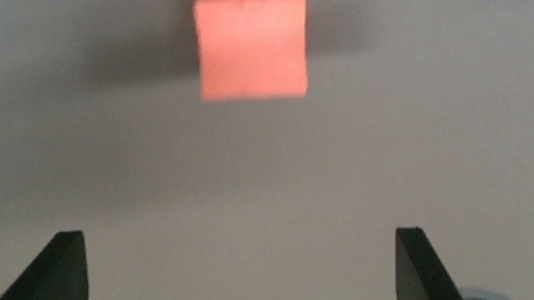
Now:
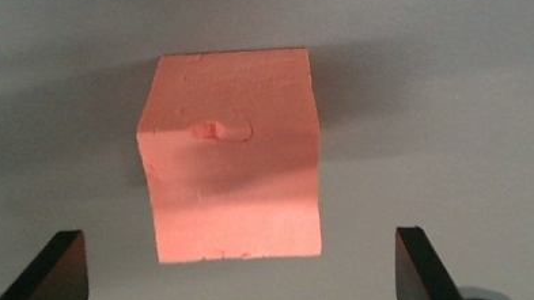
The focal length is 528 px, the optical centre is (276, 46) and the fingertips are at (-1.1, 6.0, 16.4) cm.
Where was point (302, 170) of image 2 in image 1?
[296, 29]
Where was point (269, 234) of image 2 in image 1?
[274, 75]
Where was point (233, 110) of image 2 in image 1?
out of view
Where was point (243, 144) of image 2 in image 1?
[260, 12]
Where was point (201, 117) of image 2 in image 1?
out of view
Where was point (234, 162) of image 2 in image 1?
[253, 24]
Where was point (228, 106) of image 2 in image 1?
out of view
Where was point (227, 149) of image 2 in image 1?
[249, 15]
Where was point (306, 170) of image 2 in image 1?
[298, 30]
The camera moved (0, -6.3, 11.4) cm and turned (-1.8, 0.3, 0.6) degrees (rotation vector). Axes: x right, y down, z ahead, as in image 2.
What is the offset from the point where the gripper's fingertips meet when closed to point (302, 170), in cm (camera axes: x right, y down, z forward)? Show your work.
Same point in image 1: (296, 29)
Lens distortion: small
Corrected for the turn = (296, 29) rotated by (1.8, -0.3, -0.6) degrees = (293, 12)
Disparity in y = 12 - 170 = -158 px
Pixels from centre = 12 - 46 = -34 px
Depth = (focal length × move down - pixels from centre × move ahead) / disparity = (528 × (-6.3) - (-34) × 11.4) / (-158) = (-3326.4 - (-387.6)) / (-158) = -2938.8 / (-158) = 18.6 cm
Right of the camera = (x - centre x) × depth / focal length = (302 - 276) × 18.6 / 528 = 0.9 cm
Down from the camera = (y - centre y) × depth / focal length = (170 - 46) × 18.6 / 528 = 4.4 cm
From the fingertips = (right, down, depth) - fingertips = (0.9, 4.4, 18.6) - (-1.1, 6.0, 16.4) = (2.0, -1.6, 2.2) cm
Between the fingers? no
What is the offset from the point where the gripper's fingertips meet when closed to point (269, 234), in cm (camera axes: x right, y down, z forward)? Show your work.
Same point in image 1: (274, 75)
Lens distortion: small
Corrected for the turn = (274, 75) rotated by (1.8, -0.3, -0.6) degrees = (271, 58)
Disparity in y = 58 - 234 = -176 px
Pixels from centre = 58 - 46 = 12 px
Depth = (focal length × move down - pixels from centre × move ahead) / disparity = (528 × (-6.3) - 12 × 11.4) / (-176) = (-3326.4 - 136.8) / (-176) = -3463.2 / (-176) = 19.7 cm
Right of the camera = (x - centre x) × depth / focal length = (269 - 276) × 19.7 / 528 = -0.3 cm
Down from the camera = (y - centre y) × depth / focal length = (234 - 46) × 19.7 / 528 = 7.0 cm
From the fingertips = (right, down, depth) - fingertips = (-0.3, 7.0, 19.7) - (-1.1, 6.0, 16.4) = (0.8, 1.0, 3.3) cm
Between the fingers? no
